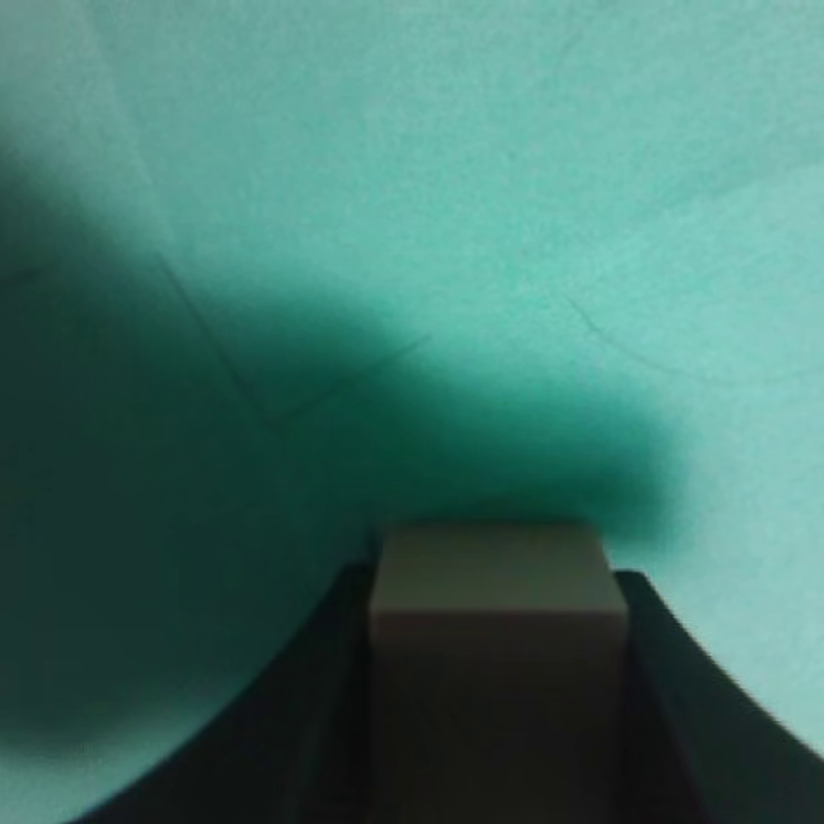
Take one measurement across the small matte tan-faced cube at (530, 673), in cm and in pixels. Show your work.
Real size: about 2.9 cm
Edge pixels: (375, 673), (622, 673)
Size in pixels = 622 - 375 = 247 px
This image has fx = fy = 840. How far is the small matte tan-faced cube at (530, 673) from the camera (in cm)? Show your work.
Depth = focal length * real size / size in pixels = 840 * 2.9 / 247 = 9.9 cm
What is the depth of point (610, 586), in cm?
10.7
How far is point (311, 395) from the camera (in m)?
0.12
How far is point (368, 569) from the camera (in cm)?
11.8
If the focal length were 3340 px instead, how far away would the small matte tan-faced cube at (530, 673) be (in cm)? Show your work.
Depth = focal length * real size / size in pixels = 3340 * 2.9 / 247 = 39.2 cm
